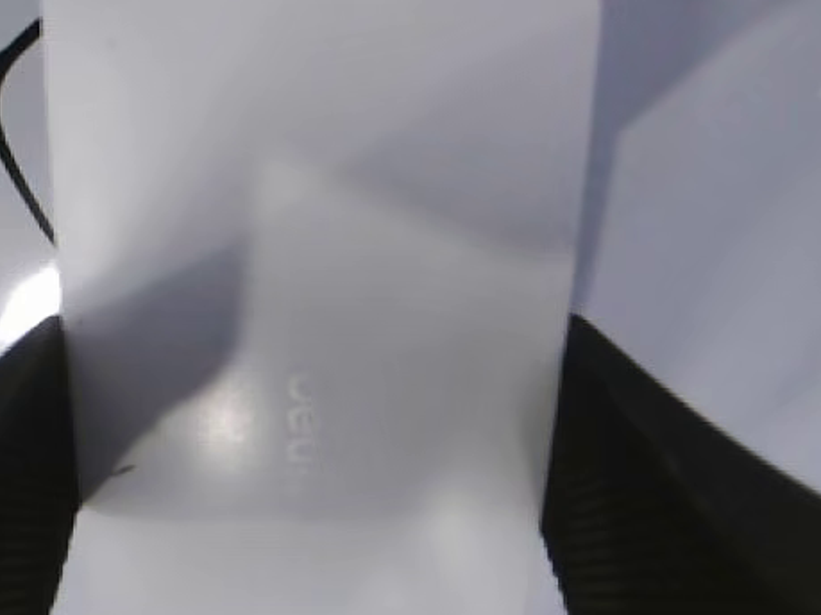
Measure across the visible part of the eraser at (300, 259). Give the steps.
Real span ≈ 6.0 cm
Opposite edges: (58, 259), (571, 259)
Span in the image = 571 − 58 = 513 px
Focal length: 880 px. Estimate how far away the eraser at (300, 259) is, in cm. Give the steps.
Distance from the camera = focal length × real span ÷ span in the image = 880 × 6.0 ÷ 513 = 10.3 cm
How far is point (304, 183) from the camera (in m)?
0.099
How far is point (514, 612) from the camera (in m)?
0.118
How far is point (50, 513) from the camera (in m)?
0.102
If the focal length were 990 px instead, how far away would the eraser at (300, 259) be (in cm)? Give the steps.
Distance from the camera = focal length × real span ÷ span in the image = 990 × 6.0 ÷ 513 = 11.6 cm
